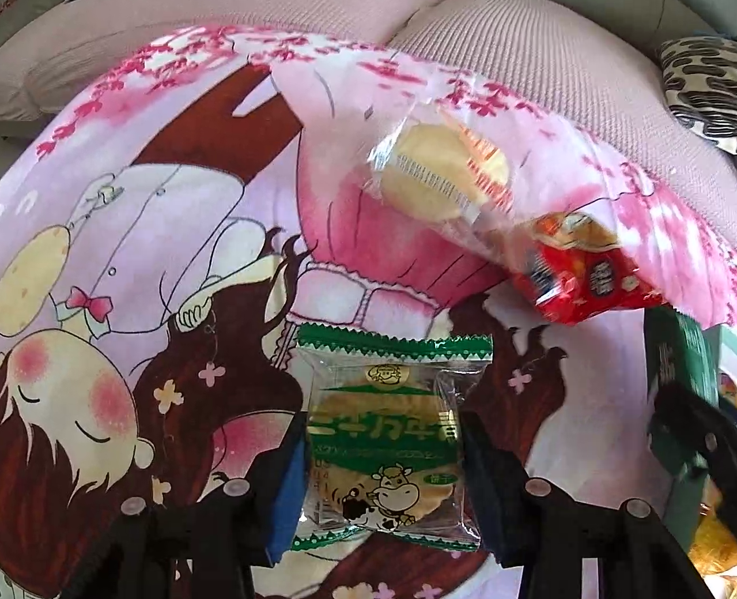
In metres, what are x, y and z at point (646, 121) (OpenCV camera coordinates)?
(0.292, -0.202, 0.256)

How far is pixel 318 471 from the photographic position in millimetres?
91

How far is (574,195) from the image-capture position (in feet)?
0.612

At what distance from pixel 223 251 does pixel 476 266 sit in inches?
4.41

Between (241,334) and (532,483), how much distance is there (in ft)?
0.370

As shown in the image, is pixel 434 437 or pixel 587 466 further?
pixel 587 466

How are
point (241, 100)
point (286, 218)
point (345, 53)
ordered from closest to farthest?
point (286, 218) < point (241, 100) < point (345, 53)

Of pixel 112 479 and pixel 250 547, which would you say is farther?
pixel 112 479

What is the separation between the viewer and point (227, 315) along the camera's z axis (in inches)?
5.23

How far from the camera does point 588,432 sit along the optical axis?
13.1 centimetres

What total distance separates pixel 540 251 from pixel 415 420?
3.05 inches

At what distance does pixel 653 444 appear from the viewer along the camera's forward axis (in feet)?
0.329

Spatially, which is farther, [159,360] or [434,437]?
[159,360]

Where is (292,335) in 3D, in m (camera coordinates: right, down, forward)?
(-0.030, 0.014, 0.134)

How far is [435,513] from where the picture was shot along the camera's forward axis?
0.087m

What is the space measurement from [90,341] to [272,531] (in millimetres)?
119

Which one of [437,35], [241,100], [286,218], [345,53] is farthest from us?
[437,35]

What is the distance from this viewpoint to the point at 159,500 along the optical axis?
10.5cm

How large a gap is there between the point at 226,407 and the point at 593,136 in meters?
0.315

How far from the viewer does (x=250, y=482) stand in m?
0.074

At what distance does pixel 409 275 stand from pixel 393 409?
6.9cm

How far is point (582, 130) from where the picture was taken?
227mm

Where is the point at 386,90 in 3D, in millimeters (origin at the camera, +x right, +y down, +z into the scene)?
(11, -137, 202)
